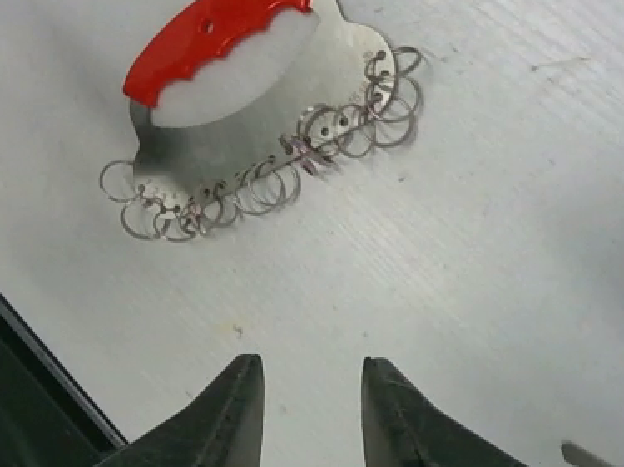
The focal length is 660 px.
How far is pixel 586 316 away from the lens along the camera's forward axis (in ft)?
0.855

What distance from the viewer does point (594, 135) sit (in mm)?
254

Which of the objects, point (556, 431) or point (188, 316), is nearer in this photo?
point (556, 431)

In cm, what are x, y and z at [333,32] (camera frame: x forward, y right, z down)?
(29.5, 1.0, -8.8)

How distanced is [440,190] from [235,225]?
10.4 cm

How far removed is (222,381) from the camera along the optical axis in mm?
122

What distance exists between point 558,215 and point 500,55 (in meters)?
0.068

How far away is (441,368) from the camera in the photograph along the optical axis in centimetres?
28.8

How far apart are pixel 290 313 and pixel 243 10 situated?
0.143 m

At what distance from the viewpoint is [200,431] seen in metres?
0.096

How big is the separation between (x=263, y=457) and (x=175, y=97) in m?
0.189

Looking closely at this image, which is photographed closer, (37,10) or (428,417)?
(428,417)

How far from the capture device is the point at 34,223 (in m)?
0.385

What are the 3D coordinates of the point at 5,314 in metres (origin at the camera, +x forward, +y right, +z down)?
(0.406, -0.190, 0.051)

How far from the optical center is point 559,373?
267mm

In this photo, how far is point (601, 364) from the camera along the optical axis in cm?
25.9
